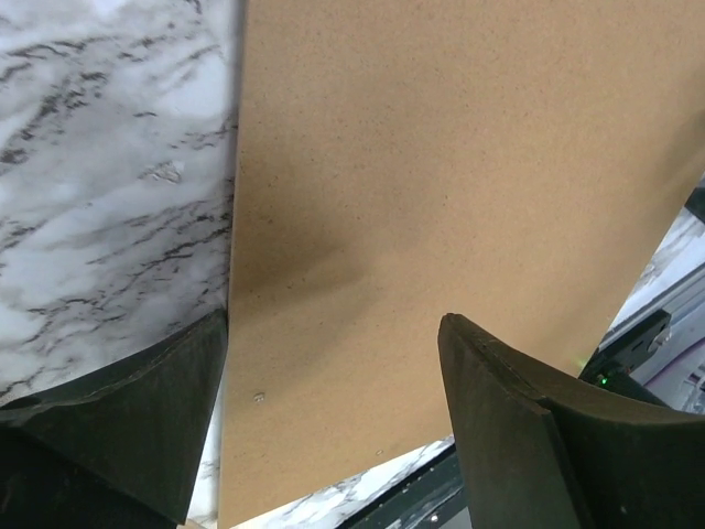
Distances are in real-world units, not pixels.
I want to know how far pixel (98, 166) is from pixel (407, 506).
About 342 mm

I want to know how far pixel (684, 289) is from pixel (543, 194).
About 308 mm

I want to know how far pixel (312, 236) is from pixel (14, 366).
About 96 mm

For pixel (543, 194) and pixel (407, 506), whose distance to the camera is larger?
Pixel (407, 506)

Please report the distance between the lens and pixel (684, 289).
About 405 mm

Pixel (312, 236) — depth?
About 149 mm

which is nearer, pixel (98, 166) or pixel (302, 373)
Pixel (98, 166)

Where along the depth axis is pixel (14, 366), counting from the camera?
About 123 mm

